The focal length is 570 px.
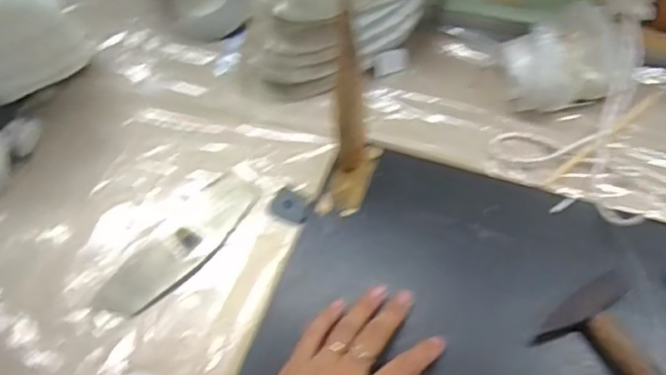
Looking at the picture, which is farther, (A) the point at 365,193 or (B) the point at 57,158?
(B) the point at 57,158

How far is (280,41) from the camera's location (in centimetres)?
57.6

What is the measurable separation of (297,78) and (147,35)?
19.1 cm

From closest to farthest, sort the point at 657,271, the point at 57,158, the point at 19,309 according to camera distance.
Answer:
the point at 657,271 → the point at 19,309 → the point at 57,158

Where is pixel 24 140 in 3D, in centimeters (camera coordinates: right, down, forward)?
(-29.5, -4.6, 55.8)

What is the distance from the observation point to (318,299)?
45.9 cm

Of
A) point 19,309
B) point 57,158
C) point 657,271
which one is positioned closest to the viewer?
point 657,271

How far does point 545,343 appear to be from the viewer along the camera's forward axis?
424 millimetres

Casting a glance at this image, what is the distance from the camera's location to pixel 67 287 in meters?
0.496

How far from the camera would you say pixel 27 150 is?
56.2 centimetres

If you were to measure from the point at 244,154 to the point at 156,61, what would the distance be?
0.165 metres

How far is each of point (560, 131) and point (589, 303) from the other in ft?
0.598

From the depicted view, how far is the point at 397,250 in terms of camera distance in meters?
0.480

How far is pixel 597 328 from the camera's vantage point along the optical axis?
41.4 centimetres

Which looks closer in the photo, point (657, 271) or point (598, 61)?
point (657, 271)

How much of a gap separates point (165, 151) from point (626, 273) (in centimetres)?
42.7

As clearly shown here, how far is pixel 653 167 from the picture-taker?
0.517 metres

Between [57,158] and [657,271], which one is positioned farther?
[57,158]

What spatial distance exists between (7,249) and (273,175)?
0.241 meters

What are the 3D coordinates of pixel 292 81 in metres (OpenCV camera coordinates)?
(-0.042, -0.111, 0.591)

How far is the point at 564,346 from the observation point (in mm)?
422

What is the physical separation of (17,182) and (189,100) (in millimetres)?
178

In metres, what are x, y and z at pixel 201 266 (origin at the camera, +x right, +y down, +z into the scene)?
(-0.112, 0.067, 0.498)
